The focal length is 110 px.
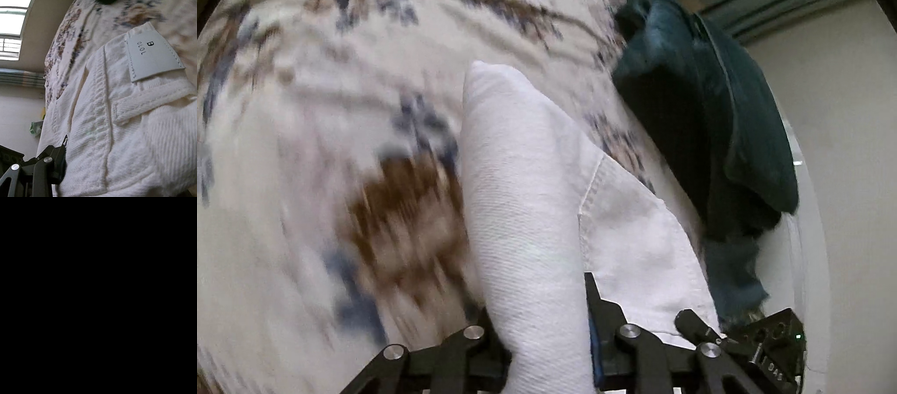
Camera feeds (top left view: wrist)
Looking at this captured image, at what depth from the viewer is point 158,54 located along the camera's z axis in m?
0.086

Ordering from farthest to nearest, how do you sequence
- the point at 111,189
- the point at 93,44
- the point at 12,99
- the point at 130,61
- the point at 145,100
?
the point at 12,99
the point at 93,44
the point at 130,61
the point at 145,100
the point at 111,189

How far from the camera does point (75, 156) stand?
0.283ft

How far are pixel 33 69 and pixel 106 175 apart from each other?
2279mm

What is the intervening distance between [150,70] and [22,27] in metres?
1.829

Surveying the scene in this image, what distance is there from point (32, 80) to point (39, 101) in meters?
0.497

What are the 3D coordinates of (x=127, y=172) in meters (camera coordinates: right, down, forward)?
(0.020, 0.048, 0.060)

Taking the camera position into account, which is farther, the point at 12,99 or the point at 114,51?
the point at 12,99

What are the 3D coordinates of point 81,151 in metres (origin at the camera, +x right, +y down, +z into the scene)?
(-0.014, 0.044, 0.087)

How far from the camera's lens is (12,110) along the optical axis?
172.7 cm

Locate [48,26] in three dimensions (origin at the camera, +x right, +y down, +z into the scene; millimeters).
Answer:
(-692, -1056, 1254)

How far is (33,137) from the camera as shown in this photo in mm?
1748

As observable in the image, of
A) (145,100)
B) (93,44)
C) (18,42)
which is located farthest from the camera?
(18,42)

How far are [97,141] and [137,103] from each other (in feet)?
0.142

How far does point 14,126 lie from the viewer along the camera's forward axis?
5.329ft

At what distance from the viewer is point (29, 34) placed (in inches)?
49.53

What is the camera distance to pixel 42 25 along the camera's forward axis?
3.956ft

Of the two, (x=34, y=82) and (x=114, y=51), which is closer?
(x=114, y=51)

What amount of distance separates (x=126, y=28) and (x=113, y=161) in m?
0.316

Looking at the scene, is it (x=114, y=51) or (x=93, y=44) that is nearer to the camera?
(x=114, y=51)

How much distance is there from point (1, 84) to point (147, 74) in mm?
2716

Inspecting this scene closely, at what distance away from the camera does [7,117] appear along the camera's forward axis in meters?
1.605

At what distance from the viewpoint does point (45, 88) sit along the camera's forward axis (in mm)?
2208
